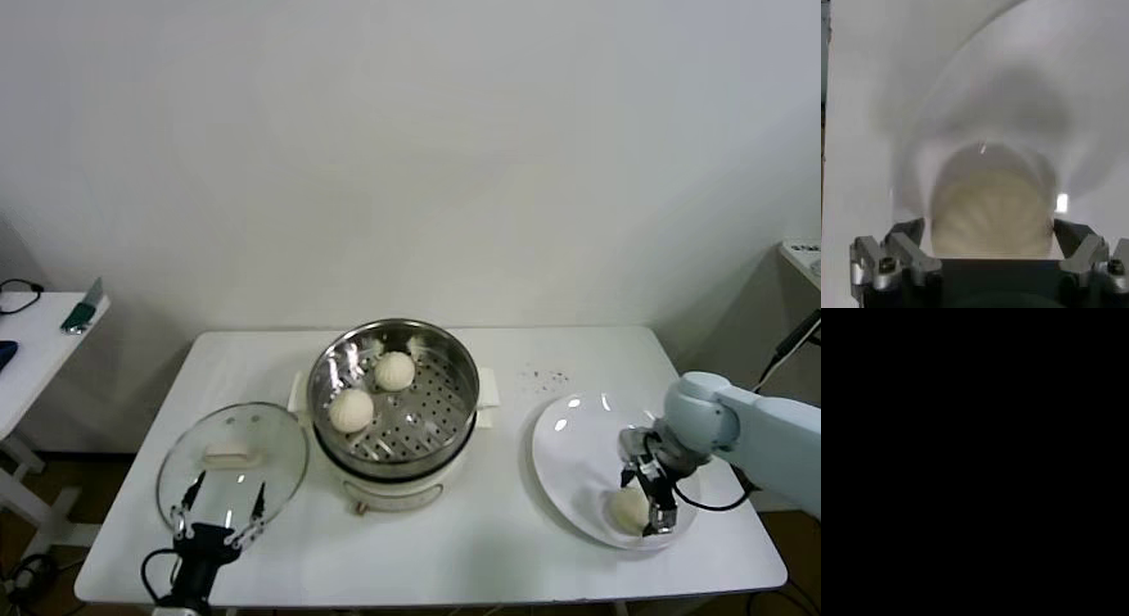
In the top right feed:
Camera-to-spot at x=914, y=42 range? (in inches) 9.9 in.
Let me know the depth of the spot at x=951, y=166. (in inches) 9.6 in.
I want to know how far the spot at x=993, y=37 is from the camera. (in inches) 8.9 in.
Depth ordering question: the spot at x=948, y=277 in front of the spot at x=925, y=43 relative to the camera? Yes.
